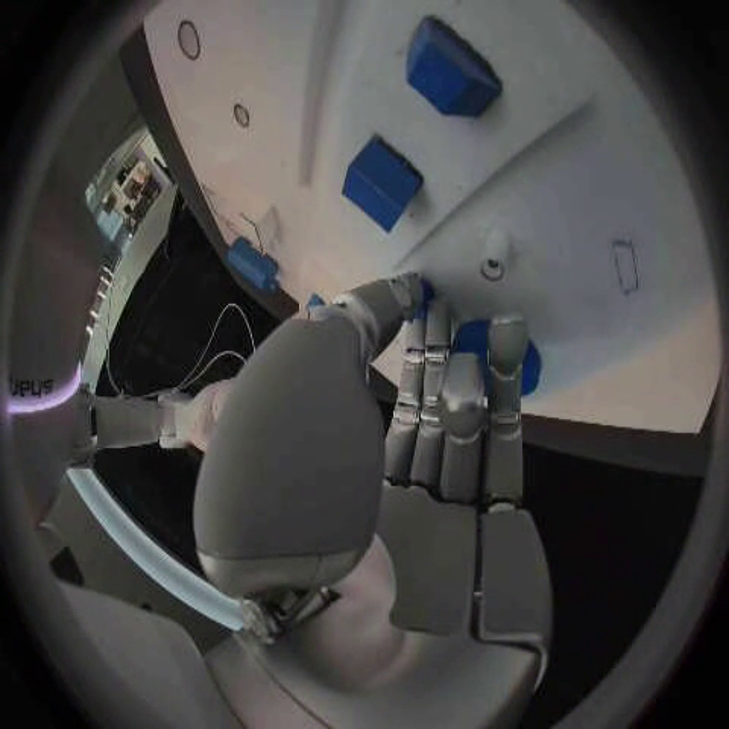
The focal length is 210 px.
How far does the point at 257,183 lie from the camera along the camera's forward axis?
0.344 ft

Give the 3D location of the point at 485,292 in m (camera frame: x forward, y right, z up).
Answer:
(0.089, 0.058, 0.028)

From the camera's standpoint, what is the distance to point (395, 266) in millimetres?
112

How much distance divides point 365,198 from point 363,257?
0.06 meters

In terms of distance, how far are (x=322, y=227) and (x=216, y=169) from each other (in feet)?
0.31

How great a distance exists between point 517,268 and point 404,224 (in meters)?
0.05

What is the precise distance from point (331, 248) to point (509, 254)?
110 millimetres

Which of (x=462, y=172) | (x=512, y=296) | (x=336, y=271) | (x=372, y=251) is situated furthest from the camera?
(x=336, y=271)

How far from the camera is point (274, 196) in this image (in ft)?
0.39

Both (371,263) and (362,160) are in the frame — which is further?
(371,263)

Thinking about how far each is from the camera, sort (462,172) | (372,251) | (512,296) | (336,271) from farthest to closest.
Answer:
(336,271)
(372,251)
(512,296)
(462,172)

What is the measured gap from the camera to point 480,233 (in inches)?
2.67

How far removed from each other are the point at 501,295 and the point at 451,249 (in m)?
0.03

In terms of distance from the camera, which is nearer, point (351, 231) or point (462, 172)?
point (462, 172)

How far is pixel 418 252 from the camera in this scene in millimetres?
96

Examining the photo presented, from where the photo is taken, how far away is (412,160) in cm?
5.6

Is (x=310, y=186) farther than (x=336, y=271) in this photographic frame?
No

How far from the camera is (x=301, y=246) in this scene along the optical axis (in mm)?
158

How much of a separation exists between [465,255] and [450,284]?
20mm

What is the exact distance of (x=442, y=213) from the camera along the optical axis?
6.5cm

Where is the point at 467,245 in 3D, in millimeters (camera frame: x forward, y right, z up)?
(76, 42, 40)

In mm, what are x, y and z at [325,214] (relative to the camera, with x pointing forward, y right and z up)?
(110, -25, 71)

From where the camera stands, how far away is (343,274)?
15.4 centimetres
